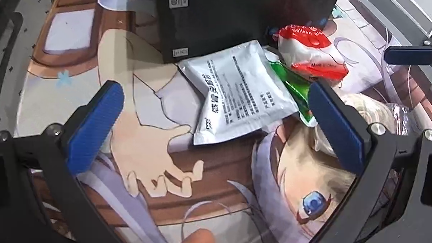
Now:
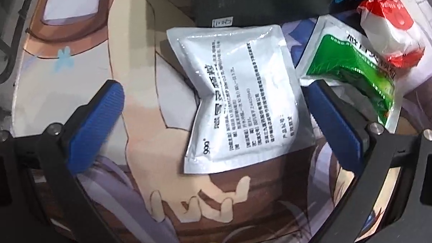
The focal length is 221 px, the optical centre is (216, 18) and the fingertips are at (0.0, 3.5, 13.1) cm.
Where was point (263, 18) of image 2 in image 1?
[211, 48]
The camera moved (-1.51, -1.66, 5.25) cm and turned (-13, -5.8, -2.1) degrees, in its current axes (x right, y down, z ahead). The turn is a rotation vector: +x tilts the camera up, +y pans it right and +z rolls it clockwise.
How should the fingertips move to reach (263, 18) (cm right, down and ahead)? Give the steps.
In image 1: (211, 48)
Lens distortion: small
Corrected for the turn = (211, 48) rotated by (13, 5.8, 2.1) degrees = (233, -2)
Shift in x = 233 - 263 = -30 px
Pixels from centre = 233 - 216 = 17 px
Depth = (focal length * move right - pixels from centre * move ahead) / shift = (221 * (-1.51) - 17 * 5.25) / (-30) = (-333.71 - 89.25) / (-30) = -422.96 / (-30) = 14.1 cm
Right of the camera = (x - centre x) * depth / focal length = (263 - 216) * 14.1 / 221 = 3.0 cm
Down from the camera = (y - centre y) * depth / focal length = (18 - 18) * 14.1 / 221 = 0.0 cm
From the fingertips = (right, down, depth) - fingertips = (3.0, 0.0, 14.1) - (0.0, 3.5, 13.1) = (3.0, -3.5, 1.0) cm
Between the fingers? no
